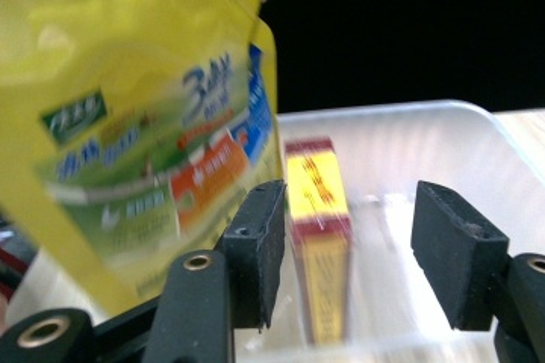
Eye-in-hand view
**Give the true size of the small yellow-and-red box along its longest axis. Use cm. Reply in plain English.**
That's around 11.2 centimetres.

**Judging by the image, how wide do you think the small yellow-and-red box is in cm? Reply in plain English.**
roughly 2.3 centimetres

**what is distance of the small yellow-and-red box to the camera
Use cm. Reply in plain English.**
Somewhere near 12.8 centimetres.

